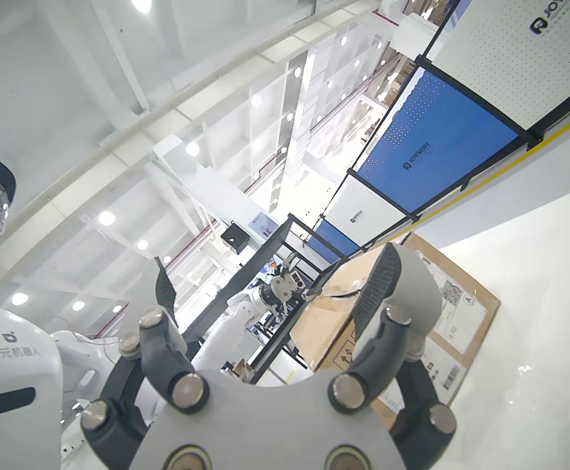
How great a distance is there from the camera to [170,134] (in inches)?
114.07

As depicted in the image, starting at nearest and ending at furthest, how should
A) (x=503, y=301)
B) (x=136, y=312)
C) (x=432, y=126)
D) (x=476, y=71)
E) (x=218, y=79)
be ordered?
(x=136, y=312) → (x=503, y=301) → (x=476, y=71) → (x=432, y=126) → (x=218, y=79)

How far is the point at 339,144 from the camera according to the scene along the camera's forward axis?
19.599ft

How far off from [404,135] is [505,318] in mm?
2509

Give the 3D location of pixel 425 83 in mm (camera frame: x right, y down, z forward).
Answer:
(1286, -1360, 1712)

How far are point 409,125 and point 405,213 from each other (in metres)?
1.210

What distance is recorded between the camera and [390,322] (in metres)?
0.072

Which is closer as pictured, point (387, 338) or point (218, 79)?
point (387, 338)

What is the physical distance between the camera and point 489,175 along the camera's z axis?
187.7 centimetres

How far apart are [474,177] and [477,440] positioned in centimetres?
278.2

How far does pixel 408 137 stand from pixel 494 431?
2.623 metres

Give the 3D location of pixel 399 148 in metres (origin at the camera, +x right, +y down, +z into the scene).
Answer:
(1.368, -1.025, 2.333)

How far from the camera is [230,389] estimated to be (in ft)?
0.192

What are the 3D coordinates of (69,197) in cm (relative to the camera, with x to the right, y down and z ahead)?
(-259.8, -53.5, 256.6)

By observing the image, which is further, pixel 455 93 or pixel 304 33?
pixel 304 33

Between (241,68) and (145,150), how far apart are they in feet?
6.562

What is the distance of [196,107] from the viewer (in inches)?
119.06

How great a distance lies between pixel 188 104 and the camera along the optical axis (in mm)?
3030

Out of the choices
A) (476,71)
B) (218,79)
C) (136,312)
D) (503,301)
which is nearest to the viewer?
(136,312)

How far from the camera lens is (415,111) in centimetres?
193.8

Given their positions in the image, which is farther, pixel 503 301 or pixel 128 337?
pixel 503 301

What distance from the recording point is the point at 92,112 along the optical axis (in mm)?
2417

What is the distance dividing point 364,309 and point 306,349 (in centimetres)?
27.3
